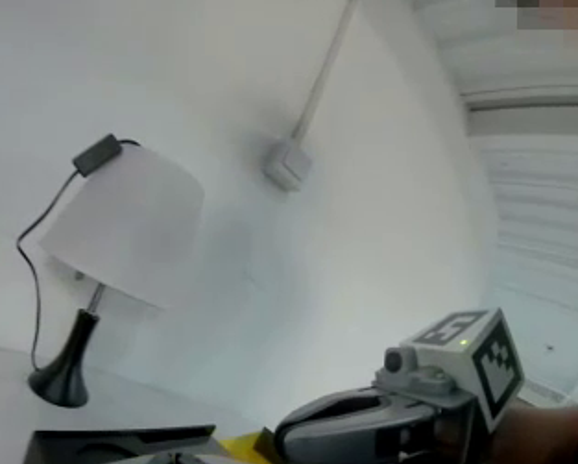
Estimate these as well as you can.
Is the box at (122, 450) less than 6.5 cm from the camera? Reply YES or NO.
NO
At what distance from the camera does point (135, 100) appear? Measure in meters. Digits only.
0.475
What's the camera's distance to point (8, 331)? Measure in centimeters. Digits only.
28.8
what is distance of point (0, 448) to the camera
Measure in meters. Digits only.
0.109
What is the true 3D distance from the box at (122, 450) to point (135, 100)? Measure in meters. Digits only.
0.565
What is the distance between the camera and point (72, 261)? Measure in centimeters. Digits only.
23.0
